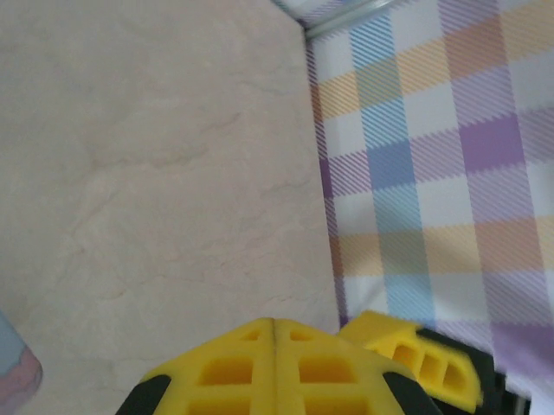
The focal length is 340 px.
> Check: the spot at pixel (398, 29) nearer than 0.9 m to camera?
Yes
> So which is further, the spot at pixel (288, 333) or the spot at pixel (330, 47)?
The spot at pixel (330, 47)
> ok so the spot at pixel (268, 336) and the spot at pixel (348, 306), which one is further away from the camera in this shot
The spot at pixel (348, 306)
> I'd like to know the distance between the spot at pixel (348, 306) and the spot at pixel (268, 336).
0.710 m
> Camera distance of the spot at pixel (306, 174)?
0.649 m
